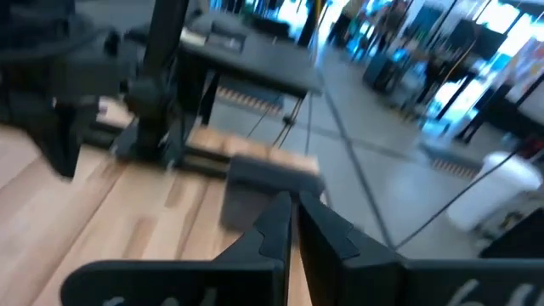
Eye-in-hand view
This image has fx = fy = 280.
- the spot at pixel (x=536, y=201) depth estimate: 291.7 cm
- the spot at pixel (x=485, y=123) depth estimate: 488.9 cm
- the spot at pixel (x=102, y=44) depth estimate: 22.4 cm
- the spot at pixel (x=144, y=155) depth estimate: 53.8 cm
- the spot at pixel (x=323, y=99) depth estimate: 378.2 cm
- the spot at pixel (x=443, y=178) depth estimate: 305.2 cm
